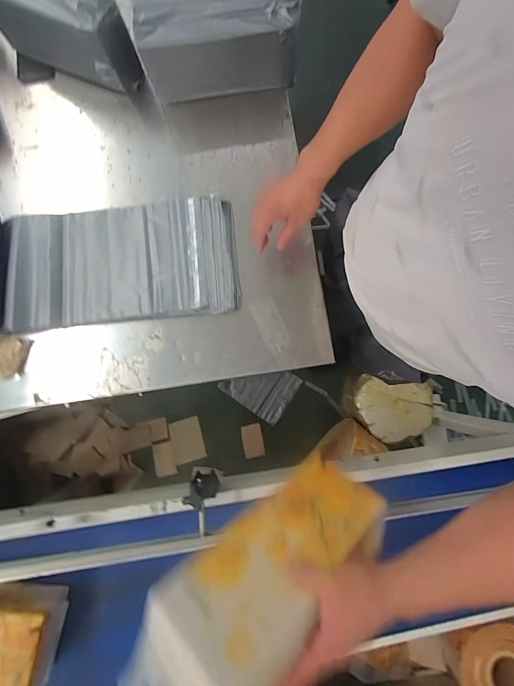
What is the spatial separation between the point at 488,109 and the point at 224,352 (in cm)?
52.4

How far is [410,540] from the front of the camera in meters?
0.671

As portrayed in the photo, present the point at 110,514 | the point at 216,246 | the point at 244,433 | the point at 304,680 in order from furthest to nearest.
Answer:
the point at 244,433
the point at 110,514
the point at 216,246
the point at 304,680

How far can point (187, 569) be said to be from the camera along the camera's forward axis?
444mm

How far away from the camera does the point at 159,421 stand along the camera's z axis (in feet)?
4.745

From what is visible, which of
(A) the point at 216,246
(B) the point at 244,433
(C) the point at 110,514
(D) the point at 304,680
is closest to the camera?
(D) the point at 304,680

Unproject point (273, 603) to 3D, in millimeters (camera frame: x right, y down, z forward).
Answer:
(22, 278, 407)

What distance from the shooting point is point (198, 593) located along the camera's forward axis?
1.373 feet

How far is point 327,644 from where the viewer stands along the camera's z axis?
39.9 cm

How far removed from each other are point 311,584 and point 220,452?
3.461ft

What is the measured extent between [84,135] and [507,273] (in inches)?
32.90

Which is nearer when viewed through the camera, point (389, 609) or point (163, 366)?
point (389, 609)

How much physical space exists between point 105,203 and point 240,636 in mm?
725

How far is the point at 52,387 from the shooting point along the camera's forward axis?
65.9cm

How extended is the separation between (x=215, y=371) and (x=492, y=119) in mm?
536

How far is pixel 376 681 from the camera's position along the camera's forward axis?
4.026 feet

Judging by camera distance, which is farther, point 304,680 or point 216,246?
point 216,246

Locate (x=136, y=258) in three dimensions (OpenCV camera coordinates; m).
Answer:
(-0.233, -0.176, 0.643)

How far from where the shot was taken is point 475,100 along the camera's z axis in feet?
0.600

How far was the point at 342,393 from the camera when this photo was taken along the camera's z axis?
134.4cm

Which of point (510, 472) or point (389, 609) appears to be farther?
point (510, 472)

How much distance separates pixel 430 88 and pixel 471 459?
864 mm

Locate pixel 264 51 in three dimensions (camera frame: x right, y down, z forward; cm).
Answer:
(1.6, -58.3, 57.5)
